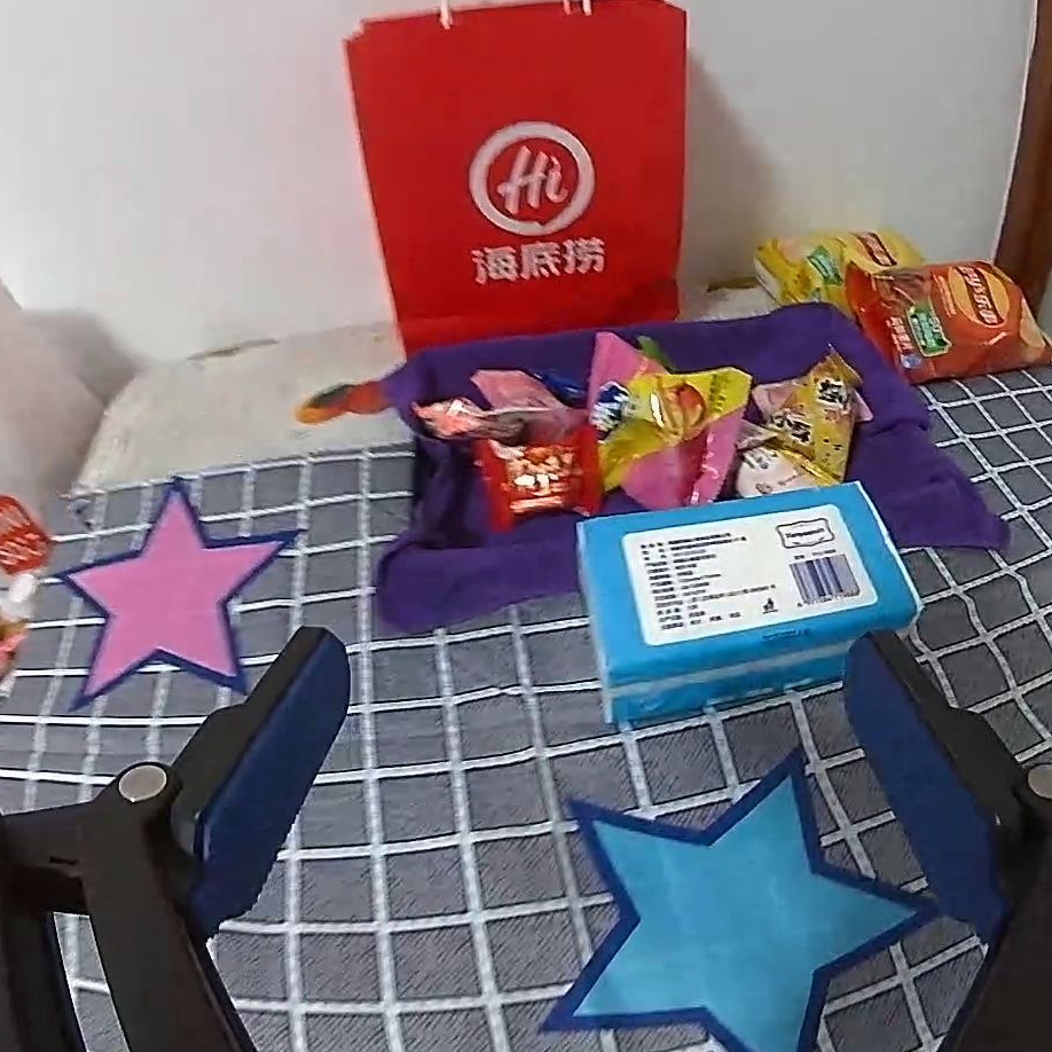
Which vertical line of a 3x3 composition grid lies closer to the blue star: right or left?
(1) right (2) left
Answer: 1
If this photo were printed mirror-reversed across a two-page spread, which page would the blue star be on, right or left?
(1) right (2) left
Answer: 2
